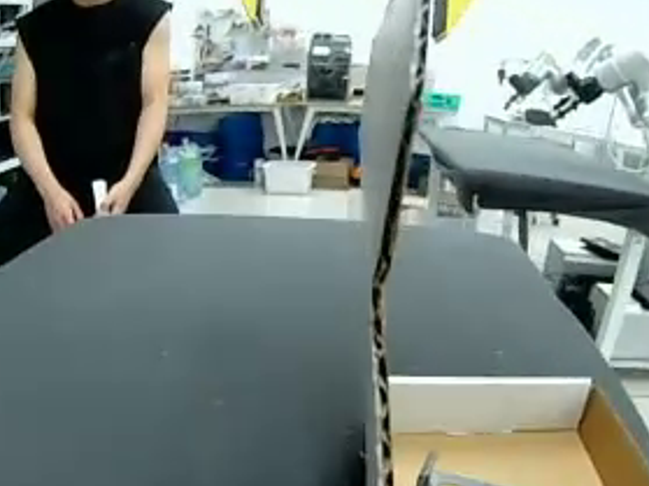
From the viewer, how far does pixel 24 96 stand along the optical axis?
3.727 feet

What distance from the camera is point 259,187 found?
14.726ft

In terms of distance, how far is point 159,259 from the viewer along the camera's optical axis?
552 mm

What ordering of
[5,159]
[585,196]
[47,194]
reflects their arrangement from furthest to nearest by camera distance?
1. [5,159]
2. [585,196]
3. [47,194]

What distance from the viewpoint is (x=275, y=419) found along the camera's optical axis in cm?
28.7

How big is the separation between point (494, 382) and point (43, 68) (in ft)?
4.485

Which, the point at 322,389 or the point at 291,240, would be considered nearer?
the point at 322,389

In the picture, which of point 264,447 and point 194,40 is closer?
point 264,447

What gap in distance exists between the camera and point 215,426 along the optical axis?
28.1 cm

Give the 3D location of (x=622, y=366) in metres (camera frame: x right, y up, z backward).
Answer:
(1.111, -0.429, -1.553)

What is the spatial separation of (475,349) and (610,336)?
4.500ft

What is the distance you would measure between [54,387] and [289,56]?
15.835 feet

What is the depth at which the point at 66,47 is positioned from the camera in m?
1.134

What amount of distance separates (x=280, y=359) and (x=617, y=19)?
17.265ft

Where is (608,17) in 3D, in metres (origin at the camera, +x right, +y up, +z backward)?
(2.720, 2.424, -3.998)

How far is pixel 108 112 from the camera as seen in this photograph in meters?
1.215

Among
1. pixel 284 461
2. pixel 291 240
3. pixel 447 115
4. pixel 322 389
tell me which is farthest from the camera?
pixel 447 115

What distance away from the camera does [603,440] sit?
235 millimetres

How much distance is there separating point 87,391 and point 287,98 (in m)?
4.375

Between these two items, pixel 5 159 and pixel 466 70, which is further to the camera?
pixel 466 70

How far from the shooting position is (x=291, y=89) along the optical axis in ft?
14.842

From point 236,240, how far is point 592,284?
1.685 meters

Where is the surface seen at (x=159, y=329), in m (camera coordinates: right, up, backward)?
(-0.141, -0.068, -0.396)
